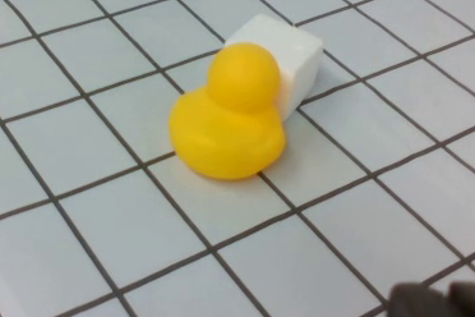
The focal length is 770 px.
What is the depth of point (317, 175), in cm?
30.6
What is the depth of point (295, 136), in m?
0.32
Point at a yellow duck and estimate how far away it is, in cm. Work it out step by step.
Position in the image: (226, 123)
Edges: (220, 51), (231, 179)
Size in pixels = sqrt((231 - 220)**2 + (179 - 51)**2) = 128 px
Physical size ~ 5.1 cm
Depth = focal length * physical size / size in pixels = 770 * 5.1 / 128 = 30.7 cm
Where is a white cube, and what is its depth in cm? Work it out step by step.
Position in the image: (296, 49)
Edges: (254, 16), (309, 90)
Size in pixels = sqrt((309 - 254)**2 + (90 - 16)**2) = 92 px
Physical size ~ 3.9 cm
Depth = focal length * physical size / size in pixels = 770 * 3.9 / 92 = 32.6 cm
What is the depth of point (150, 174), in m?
0.30
